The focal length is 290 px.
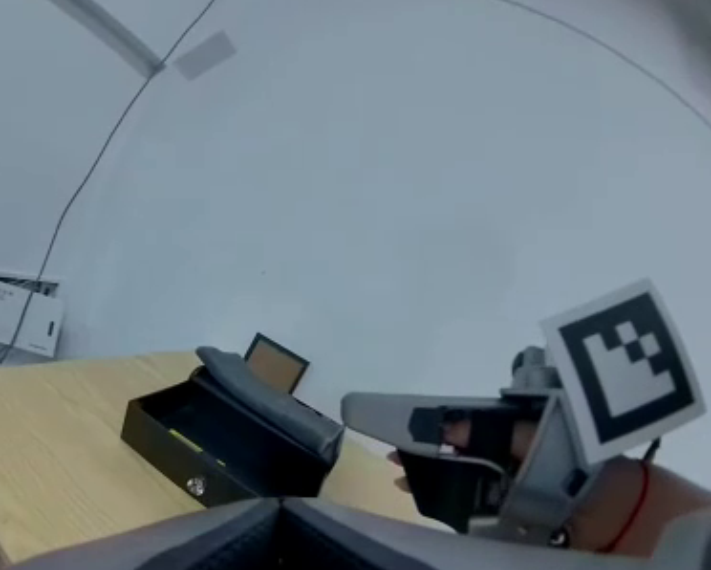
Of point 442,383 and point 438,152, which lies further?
point 438,152

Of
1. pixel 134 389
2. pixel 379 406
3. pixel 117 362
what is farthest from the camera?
pixel 117 362

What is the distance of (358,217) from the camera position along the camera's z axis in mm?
689

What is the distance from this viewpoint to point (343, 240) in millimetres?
683

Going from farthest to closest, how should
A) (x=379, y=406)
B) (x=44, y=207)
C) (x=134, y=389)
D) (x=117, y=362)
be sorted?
(x=44, y=207) > (x=117, y=362) > (x=134, y=389) > (x=379, y=406)

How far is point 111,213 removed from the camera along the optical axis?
0.74 meters

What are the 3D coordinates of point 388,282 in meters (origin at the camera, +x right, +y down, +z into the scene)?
(0.074, -0.007, 0.662)

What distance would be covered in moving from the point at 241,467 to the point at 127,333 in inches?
25.82

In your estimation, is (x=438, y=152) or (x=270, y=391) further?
(x=438, y=152)

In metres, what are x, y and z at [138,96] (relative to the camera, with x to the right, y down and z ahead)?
(-0.630, -0.652, 0.712)

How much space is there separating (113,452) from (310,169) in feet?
2.33

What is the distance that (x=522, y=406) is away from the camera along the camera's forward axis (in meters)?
0.13

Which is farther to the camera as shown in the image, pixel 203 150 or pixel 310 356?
pixel 203 150

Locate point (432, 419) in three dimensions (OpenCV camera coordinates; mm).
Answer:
(43, 68, 144)

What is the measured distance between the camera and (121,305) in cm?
69.3

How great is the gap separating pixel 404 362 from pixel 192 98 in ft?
3.25

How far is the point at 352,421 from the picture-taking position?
172 mm

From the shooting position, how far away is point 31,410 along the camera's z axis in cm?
17.0

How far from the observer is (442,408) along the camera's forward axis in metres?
0.14

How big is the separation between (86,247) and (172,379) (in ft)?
2.22

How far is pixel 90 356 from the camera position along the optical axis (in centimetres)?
67.5

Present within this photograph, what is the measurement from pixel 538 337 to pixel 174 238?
3.055 feet

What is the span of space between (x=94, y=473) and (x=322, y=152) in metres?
0.77
